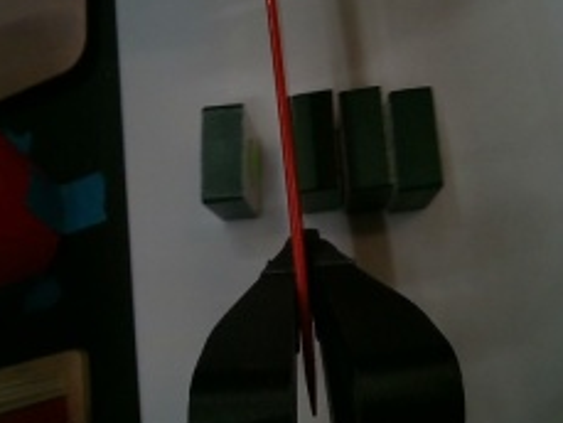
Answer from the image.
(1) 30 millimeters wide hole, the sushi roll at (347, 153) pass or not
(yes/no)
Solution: yes
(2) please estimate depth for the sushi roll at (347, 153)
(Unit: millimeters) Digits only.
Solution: 167
